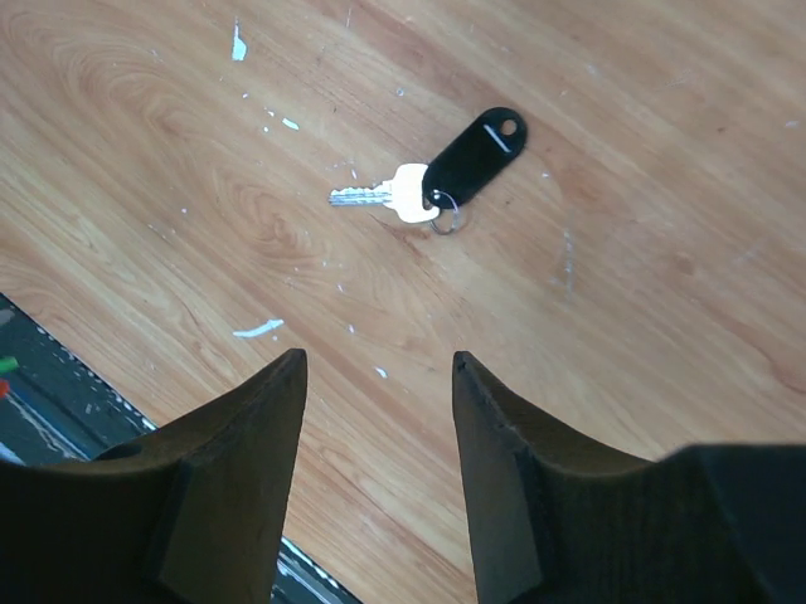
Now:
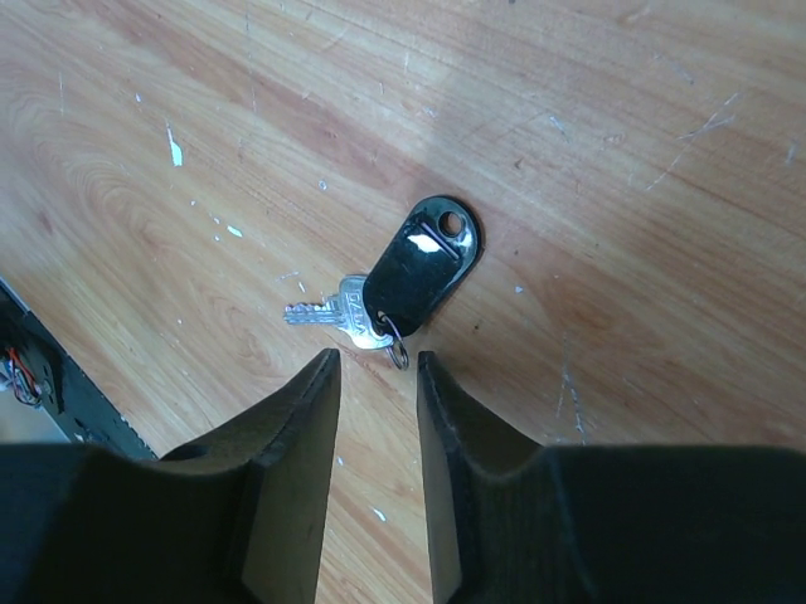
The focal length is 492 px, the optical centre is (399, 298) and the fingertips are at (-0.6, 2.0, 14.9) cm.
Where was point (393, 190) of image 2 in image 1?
[463, 101]
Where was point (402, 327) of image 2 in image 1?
[455, 200]
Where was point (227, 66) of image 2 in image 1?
out of view
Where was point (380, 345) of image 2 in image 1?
[424, 218]
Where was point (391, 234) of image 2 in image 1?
[455, 133]
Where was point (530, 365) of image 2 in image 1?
[542, 228]
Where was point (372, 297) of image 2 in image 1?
[430, 179]
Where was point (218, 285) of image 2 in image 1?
[253, 173]
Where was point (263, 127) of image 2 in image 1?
[352, 40]
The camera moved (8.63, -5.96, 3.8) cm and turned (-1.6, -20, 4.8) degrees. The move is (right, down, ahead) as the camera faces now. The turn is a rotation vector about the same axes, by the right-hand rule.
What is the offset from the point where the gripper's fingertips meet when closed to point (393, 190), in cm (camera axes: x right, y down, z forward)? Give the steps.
In image 1: (463, 101)
Lens distortion: small
With the camera's turn undone = (463, 101) rotated by (1.6, 20, -4.8) degrees = (635, 49)
Disparity in x = 635 - 393 = 242 px
Pixels from centre = 635 - 399 = 236 px
Depth = (focal length * move right - pixels from centre * move ahead) / disparity = (492 * 8.63 - 236 * 3.8) / 242 = (4245.96 - 896.8) / 242 = 3349.16 / 242 = 13.8 cm
Right of the camera = (x - centre x) * depth / focal length = (393 - 399) * 13.8 / 492 = -0.2 cm
Down from the camera = (y - centre y) * depth / focal length = (190 - 298) * 13.8 / 492 = -3.0 cm
Offset = (right, down, depth) - fingertips = (-0.2, -3.0, 13.8) - (-0.6, 2.0, 14.9) = (0.4, -5.0, -1.1) cm
If I closed now, would that point be between the fingertips? no
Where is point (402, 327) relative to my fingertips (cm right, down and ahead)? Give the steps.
In image 1: (455, 200)
Lens distortion: small
With the camera's turn undone = (455, 200) rotated by (1.6, 20, -4.8) degrees = (634, 162)
Disparity in x = 634 - 402 = 232 px
Pixels from centre = 634 - 399 = 235 px
Depth = (focal length * move right - pixels from centre * move ahead) / disparity = (492 * 8.63 - 235 * 3.8) / 232 = (4245.96 - 893) / 232 = 3352.96 / 232 = 14.5 cm
Right of the camera = (x - centre x) * depth / focal length = (402 - 399) * 14.5 / 492 = 0.1 cm
Down from the camera = (y - centre y) * depth / focal length = (327 - 298) * 14.5 / 492 = 0.9 cm
Offset = (right, down, depth) - fingertips = (0.1, 0.9, 14.5) - (-0.6, 2.0, 14.9) = (0.7, -1.1, -0.4) cm
If I closed now, would that point be between the fingertips? maybe
